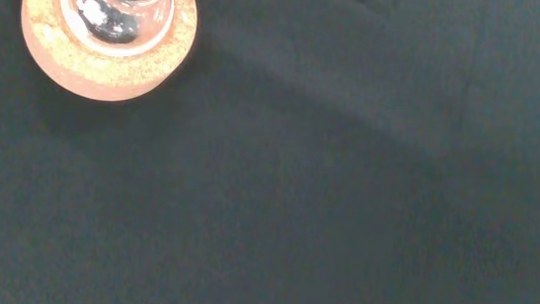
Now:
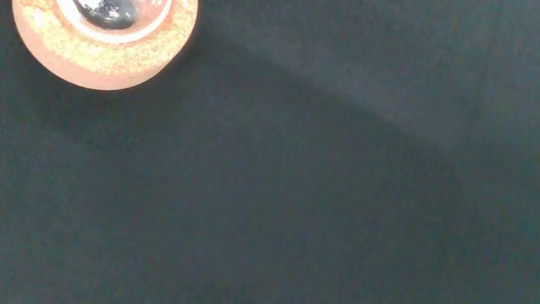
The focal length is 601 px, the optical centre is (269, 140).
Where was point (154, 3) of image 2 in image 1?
[156, 18]
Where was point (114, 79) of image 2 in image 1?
[119, 90]
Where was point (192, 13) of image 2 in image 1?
[191, 27]
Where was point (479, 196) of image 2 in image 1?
[466, 199]
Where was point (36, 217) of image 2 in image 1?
[45, 223]
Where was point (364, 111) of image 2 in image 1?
[356, 118]
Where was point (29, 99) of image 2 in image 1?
[37, 110]
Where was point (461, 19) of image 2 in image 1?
[447, 29]
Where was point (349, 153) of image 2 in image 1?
[342, 159]
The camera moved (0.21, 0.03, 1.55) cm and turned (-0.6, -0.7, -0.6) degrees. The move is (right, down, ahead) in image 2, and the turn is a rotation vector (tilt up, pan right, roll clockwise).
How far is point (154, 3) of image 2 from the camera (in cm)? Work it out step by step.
In image 1: (156, 18)
Lens distortion: small
With the camera's turn undone = (156, 18) rotated by (0.6, 0.7, 0.6) degrees = (165, 11)
Shift in x = 165 - 154 = 11 px
Pixels from centre = 165 - 269 = -104 px
Depth = (focal length × move right - pixels from centre × move ahead) / shift = (601 × 0.21 - (-104) × 1.55) / 11 = (126.21 - (-161.2)) / 11 = 287.41 / 11 = 26.1 cm
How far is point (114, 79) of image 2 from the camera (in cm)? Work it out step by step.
In image 1: (119, 90)
Lens distortion: small
With the camera's turn undone = (119, 90) rotated by (0.6, 0.7, 0.6) degrees = (127, 82)
Shift in x = 127 - 114 = 13 px
Pixels from centre = 127 - 269 = -142 px
Depth = (focal length × move right - pixels from centre × move ahead) / shift = (601 × 0.21 - (-142) × 1.55) / 13 = (126.21 - (-220.1)) / 13 = 346.31 / 13 = 26.6 cm
